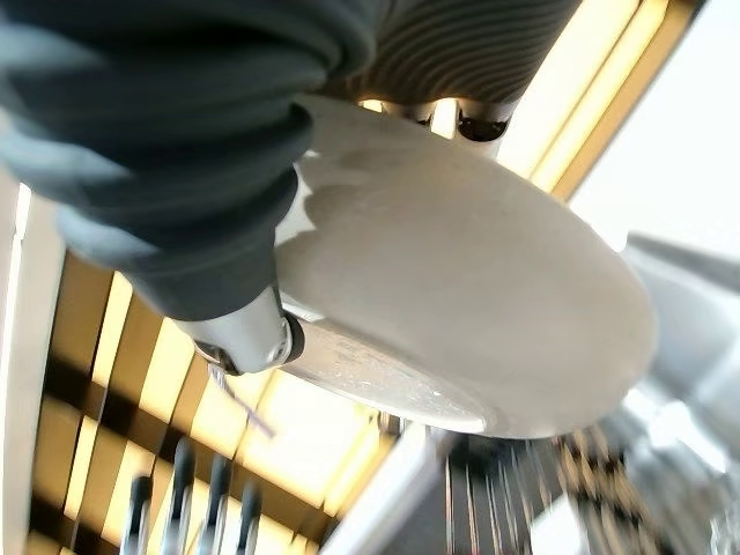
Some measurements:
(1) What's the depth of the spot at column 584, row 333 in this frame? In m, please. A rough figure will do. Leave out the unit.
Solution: 0.10
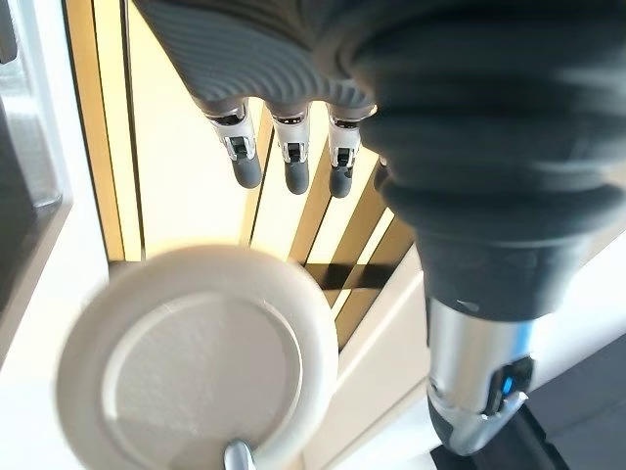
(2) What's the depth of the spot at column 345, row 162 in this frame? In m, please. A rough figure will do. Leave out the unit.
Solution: 0.18
